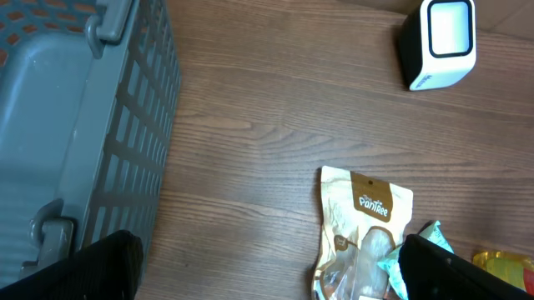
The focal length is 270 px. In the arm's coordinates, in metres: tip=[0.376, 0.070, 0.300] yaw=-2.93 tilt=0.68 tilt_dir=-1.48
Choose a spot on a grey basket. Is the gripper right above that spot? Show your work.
Grey basket: at (58, 128)
Going straight down, the gripper lands at: (245, 220)
Error right in the picture: about -0.266 m
Error up in the picture: about 0.123 m
Picture right, in the arm's axes = (cos(yaw), sin(yaw)) = (cos(-2.93), sin(-2.93)) = (-0.978, -0.210)
Picture up, in the arm's axes = (-sin(yaw), cos(yaw)) = (0.210, -0.978)
Move = error right * picture right + error up * picture up = -0.266 * (-0.978, -0.210) + 0.123 * (0.210, -0.978) = (0.286, -0.064) m
Goal = tip + move = (0.376, 0.070) + (0.286, -0.064) = (0.662, 0.006) m
Distance to move = sqrt(0.286^2 + (-0.064)^2) = 0.293 m
Lined up (within 0.02 m)? 0.293 >= 0.02, so no
